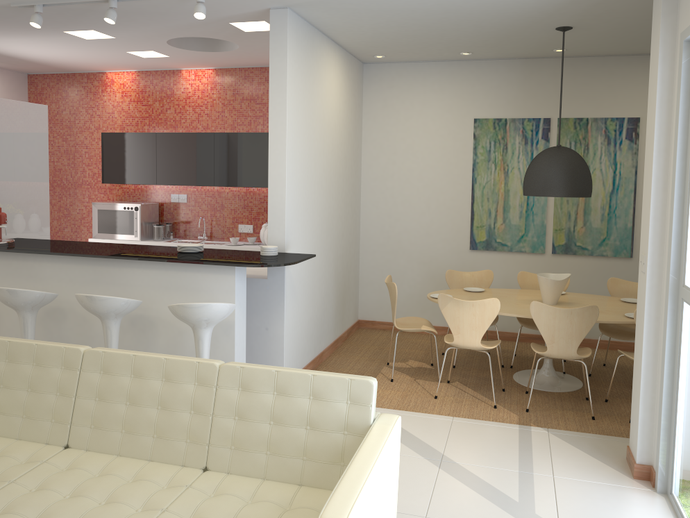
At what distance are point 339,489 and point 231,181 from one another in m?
5.67

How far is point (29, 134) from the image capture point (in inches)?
238

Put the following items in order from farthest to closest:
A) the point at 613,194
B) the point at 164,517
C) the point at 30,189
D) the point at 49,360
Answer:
the point at 613,194 > the point at 30,189 > the point at 49,360 > the point at 164,517

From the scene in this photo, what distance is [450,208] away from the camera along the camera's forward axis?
712 cm

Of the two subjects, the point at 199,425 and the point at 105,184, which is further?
the point at 105,184

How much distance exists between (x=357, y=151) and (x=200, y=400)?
4.61 m

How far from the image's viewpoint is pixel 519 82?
6.73 metres

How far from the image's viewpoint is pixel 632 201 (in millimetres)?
6566

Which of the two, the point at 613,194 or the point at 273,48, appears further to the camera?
the point at 613,194

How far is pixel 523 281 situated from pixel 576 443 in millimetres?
2247

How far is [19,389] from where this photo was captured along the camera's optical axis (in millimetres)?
3329

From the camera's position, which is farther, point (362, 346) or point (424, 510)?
point (362, 346)

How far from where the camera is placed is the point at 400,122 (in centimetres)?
715

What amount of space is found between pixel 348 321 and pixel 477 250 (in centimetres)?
170

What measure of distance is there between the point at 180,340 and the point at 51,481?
6.23 ft

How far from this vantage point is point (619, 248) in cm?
666

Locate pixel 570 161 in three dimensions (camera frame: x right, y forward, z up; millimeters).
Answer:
(1953, 5262, 843)

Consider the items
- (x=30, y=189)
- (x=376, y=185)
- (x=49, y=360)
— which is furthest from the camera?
(x=376, y=185)

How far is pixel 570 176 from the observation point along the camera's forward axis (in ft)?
17.1

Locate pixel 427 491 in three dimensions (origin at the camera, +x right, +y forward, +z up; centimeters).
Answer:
(49, 372, -137)

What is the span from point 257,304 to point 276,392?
229cm

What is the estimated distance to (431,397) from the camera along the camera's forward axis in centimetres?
529

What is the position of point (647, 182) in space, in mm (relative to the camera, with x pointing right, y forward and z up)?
(1887, 3808, 479)
